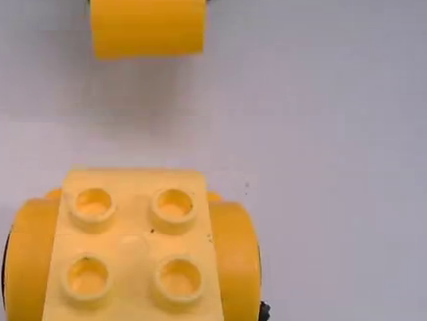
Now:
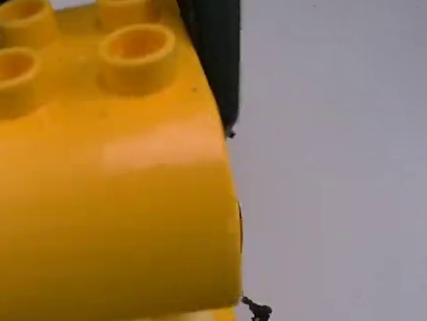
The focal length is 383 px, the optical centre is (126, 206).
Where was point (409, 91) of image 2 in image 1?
out of view
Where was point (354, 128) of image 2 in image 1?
out of view
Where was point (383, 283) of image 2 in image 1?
out of view
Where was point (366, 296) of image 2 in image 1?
out of view
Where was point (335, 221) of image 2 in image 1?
out of view
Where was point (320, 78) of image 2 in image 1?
out of view
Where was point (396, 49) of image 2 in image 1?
out of view
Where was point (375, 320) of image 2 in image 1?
out of view
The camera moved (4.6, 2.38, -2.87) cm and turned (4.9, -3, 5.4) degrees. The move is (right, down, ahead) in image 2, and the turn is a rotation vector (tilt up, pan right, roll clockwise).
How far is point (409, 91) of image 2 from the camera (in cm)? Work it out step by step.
Same point in image 1: out of view, so can't triangulate
Estimated depth ≈ 16.8 cm
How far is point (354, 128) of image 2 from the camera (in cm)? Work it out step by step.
Same point in image 1: out of view, so can't triangulate
Estimated depth ≈ 15.6 cm
